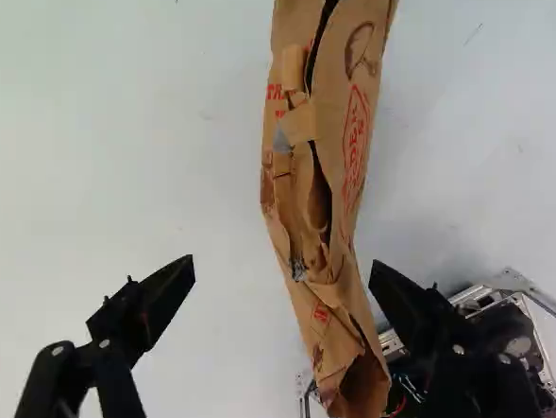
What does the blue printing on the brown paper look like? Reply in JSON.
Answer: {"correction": "The printing on the brown paper is not blue; it is red and dark brown."}
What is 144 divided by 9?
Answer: 144 divided by 9 is 16.
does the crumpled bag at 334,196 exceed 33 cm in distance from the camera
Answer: nope
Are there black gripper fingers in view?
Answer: Yes, black gripper fingers are visible on the left and right.
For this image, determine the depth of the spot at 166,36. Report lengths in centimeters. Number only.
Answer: 39.6
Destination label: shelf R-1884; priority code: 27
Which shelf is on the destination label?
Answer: Shelf R-1884
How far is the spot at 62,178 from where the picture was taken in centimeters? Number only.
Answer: 48.5
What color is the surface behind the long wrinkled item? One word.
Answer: White
